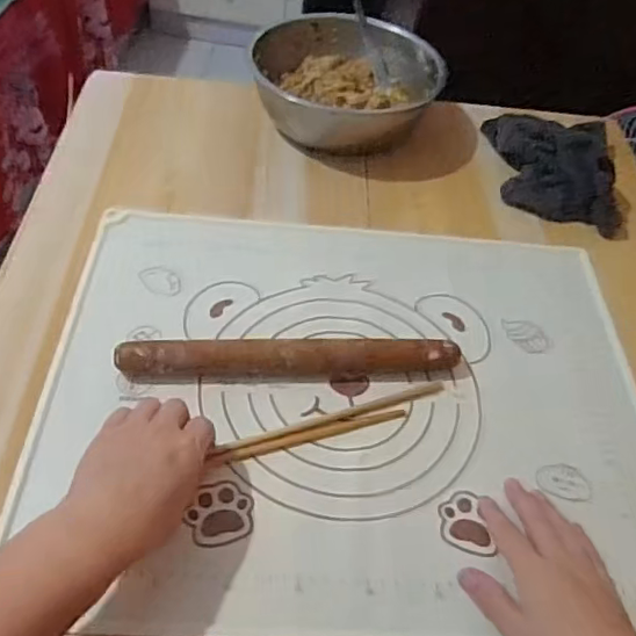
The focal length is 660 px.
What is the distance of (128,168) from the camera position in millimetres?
715

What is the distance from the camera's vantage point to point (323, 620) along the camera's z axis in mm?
434

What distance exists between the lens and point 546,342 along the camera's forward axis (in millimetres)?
612

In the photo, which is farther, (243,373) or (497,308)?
(497,308)

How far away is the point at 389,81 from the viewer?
0.833 meters

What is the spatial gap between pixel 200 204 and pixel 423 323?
0.268m

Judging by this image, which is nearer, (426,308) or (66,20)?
(426,308)

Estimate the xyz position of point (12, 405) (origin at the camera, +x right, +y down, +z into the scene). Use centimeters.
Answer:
(-23.9, 6.8, 51.4)

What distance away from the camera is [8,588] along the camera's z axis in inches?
12.69

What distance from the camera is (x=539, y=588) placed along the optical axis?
0.418m

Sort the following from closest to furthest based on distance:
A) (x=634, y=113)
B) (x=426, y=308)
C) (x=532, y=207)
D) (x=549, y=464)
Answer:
(x=549, y=464) < (x=426, y=308) < (x=532, y=207) < (x=634, y=113)

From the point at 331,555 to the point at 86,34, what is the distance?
4.793ft

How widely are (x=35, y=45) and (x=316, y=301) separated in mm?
974

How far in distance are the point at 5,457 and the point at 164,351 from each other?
0.139 m

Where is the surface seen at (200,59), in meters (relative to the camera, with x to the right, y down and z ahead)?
(-0.348, -0.763, 1.960)

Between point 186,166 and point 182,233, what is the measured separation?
4.37 inches

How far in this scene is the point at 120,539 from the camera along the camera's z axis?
37.1cm

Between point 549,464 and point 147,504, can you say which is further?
point 549,464

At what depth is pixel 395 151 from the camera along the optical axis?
2.577ft

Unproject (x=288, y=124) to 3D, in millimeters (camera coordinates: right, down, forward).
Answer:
(-34, -219, 753)

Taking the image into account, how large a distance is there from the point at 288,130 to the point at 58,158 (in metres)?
0.255

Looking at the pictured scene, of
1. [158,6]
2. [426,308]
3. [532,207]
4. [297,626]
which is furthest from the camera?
[158,6]

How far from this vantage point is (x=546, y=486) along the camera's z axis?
0.515 metres
